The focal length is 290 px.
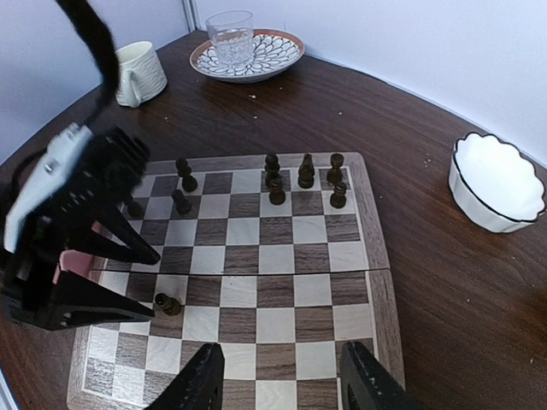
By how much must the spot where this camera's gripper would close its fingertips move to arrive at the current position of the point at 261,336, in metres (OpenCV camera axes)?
(-0.015, 0.050, 0.118)

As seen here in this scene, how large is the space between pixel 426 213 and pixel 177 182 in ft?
0.917

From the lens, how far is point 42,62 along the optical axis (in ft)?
1.368

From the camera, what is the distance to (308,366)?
195 mm

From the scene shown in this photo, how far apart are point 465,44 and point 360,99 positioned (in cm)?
19.9

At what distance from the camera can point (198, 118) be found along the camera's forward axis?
16.24 inches

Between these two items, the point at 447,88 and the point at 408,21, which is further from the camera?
the point at 447,88

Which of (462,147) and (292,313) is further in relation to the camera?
(462,147)

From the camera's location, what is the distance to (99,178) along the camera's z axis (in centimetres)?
11.0

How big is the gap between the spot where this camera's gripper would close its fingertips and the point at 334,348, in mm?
131

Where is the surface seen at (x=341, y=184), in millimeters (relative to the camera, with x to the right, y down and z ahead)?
(58, -17, 261)

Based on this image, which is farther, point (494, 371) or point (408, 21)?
point (408, 21)

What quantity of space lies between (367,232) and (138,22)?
0.704 meters

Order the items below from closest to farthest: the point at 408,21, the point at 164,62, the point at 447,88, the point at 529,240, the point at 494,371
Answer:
the point at 494,371, the point at 529,240, the point at 408,21, the point at 447,88, the point at 164,62

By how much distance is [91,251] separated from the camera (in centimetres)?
19.3

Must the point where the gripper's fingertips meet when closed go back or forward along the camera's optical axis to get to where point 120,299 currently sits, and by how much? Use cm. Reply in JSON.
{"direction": "forward", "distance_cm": 6.2}

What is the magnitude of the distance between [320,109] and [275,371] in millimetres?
346

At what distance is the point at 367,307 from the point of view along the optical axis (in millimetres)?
218

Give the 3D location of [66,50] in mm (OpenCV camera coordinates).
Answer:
(-456, -328, 450)

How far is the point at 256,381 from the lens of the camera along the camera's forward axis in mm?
190

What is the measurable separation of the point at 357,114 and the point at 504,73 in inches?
10.03

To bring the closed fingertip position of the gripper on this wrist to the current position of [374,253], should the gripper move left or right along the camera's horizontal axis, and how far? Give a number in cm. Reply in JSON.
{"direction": "right", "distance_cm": 8.5}

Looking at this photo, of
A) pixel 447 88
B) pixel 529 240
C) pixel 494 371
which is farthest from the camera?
pixel 447 88

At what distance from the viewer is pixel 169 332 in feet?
0.698

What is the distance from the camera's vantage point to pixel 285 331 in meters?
0.212

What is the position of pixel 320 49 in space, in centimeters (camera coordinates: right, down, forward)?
(8.4, -30.3, 51.4)

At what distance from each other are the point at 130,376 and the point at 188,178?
197mm
